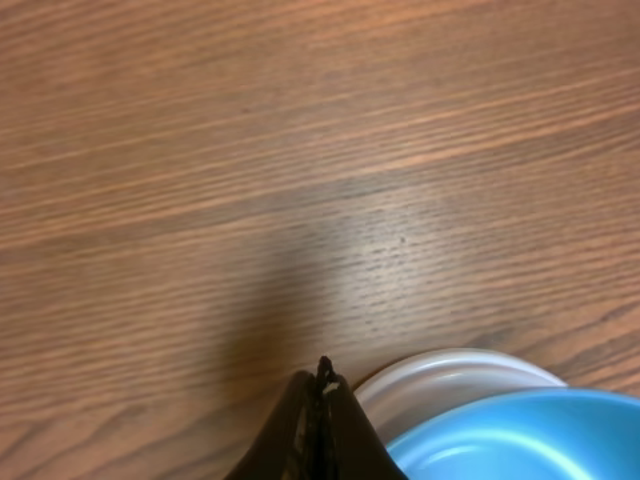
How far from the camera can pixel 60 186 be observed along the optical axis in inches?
9.09

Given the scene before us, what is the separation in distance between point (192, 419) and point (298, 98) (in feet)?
0.57

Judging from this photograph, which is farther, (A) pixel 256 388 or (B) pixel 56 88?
(B) pixel 56 88

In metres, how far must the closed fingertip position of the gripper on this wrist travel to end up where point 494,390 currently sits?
0.11

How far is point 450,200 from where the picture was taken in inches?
8.98

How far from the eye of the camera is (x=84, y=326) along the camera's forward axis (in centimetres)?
22.1

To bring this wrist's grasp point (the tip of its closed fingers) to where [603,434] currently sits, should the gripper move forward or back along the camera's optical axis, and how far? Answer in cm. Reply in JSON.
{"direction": "forward", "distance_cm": 3.8}

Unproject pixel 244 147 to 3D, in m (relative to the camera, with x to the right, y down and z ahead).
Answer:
(-0.040, -0.050, 0.233)

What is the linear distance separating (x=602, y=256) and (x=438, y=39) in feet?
0.48

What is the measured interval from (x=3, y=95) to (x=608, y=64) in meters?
0.34

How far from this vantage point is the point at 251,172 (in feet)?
0.76

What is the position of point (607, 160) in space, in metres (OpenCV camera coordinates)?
(0.155, -0.043, 0.230)

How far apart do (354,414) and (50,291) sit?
0.21 m

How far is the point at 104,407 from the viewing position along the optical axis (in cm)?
21.5

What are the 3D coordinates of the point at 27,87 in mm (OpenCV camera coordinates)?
(-162, -84, 239)

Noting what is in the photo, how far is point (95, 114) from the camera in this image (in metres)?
0.24

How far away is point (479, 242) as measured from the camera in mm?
225

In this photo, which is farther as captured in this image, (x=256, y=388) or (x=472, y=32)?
(x=472, y=32)

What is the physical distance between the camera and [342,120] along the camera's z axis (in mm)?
234

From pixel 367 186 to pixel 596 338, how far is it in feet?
0.46

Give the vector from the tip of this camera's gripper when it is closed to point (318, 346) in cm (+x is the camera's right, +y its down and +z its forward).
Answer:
(-0.1, 2.0, 12.3)

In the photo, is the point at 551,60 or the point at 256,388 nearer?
the point at 256,388

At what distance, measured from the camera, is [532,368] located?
0.640 feet

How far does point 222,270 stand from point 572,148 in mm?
198

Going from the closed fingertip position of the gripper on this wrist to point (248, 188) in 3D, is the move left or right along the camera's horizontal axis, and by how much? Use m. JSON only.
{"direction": "left", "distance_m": 0.038}
